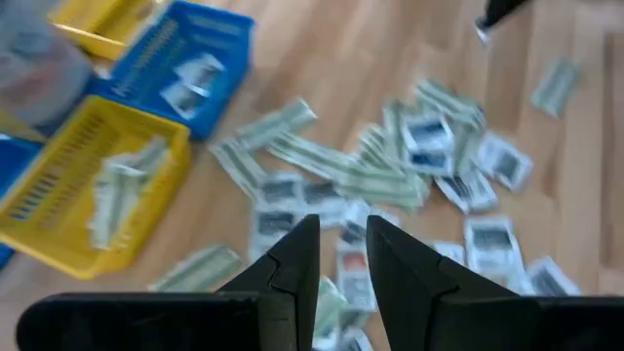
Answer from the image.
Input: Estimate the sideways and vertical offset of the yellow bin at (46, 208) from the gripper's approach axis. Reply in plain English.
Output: The sideways and vertical offset from the gripper's axis to the yellow bin at (46, 208) is 10.5in to the left and 2.9in down.
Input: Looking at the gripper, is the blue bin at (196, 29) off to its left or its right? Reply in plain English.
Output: Relative to my fingers, the blue bin at (196, 29) is on my left.
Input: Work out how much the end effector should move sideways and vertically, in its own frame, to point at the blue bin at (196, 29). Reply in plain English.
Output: The sideways and vertical offset from the gripper's axis to the blue bin at (196, 29) is 6.3in to the left and 3.8in up.
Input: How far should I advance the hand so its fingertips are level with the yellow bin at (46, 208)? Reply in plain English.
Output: For the fingertips to be even with the yellow bin at (46, 208), the arm must advance 6.8in.
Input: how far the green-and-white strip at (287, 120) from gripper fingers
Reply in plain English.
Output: The separation between the fingertips and the green-and-white strip at (287, 120) measures 10.7in.
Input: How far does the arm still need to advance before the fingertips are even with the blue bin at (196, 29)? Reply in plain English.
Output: The along-axis distance from the fingertips to the blue bin at (196, 29) works out to 13.2in.
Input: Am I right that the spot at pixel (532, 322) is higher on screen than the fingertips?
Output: No.
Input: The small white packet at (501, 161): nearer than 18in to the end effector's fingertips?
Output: Yes.
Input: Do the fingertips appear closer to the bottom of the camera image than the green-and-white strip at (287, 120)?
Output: Yes.
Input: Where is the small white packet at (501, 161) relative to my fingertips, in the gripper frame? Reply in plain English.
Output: The hand-frame displacement from the fingertips to the small white packet at (501, 161) is 7.5in to the right, 1.7in down and 9.0in forward.
